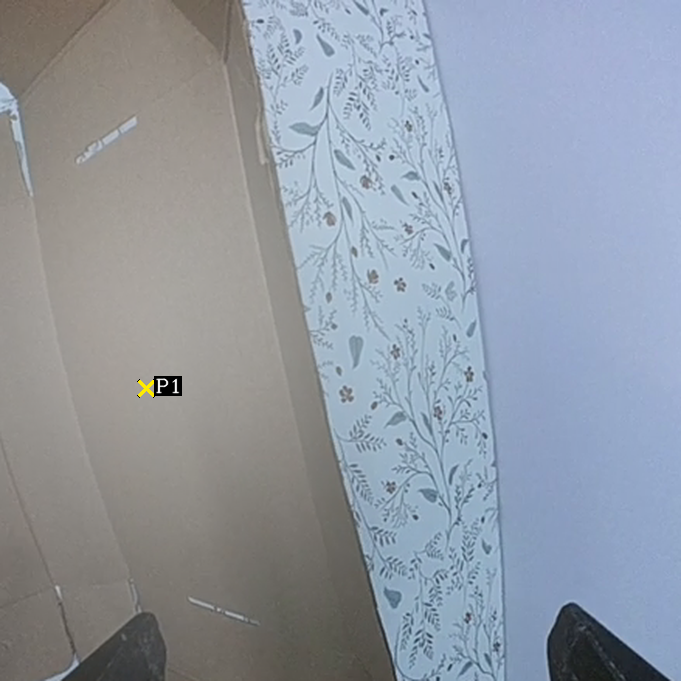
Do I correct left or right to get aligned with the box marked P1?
left
